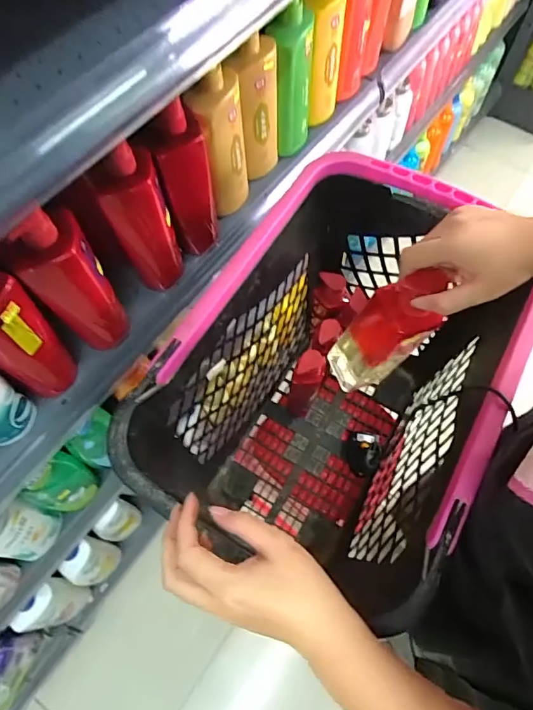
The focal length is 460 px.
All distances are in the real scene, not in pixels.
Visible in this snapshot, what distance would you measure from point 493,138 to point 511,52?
32.2 cm

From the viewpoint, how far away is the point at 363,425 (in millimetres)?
969

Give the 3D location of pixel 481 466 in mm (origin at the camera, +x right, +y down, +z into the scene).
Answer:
(224, 117, 480)

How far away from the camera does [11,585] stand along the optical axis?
80.0 cm

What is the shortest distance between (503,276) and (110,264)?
1.694 ft

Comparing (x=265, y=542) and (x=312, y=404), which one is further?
(x=312, y=404)

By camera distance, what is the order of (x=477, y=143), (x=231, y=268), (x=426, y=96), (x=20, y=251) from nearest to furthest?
1. (x=20, y=251)
2. (x=231, y=268)
3. (x=426, y=96)
4. (x=477, y=143)

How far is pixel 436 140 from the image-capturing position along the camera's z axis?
1542 mm

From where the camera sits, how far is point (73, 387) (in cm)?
67.0

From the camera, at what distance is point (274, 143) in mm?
764

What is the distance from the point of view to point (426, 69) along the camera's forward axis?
1202 mm

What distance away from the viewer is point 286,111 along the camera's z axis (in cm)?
75.0

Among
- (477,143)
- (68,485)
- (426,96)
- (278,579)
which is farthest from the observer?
(477,143)

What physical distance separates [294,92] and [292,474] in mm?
690

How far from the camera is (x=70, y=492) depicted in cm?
80.8

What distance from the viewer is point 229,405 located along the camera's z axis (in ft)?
2.552

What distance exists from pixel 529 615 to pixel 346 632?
0.125 metres

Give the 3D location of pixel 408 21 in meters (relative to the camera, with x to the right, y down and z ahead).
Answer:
(0.302, -0.711, 0.979)

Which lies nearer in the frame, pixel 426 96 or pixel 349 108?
pixel 349 108

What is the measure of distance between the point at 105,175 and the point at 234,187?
0.862ft

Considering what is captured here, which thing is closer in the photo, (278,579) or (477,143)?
(278,579)

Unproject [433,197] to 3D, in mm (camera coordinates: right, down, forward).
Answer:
(244, -230, 671)

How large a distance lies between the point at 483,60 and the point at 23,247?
5.754 ft
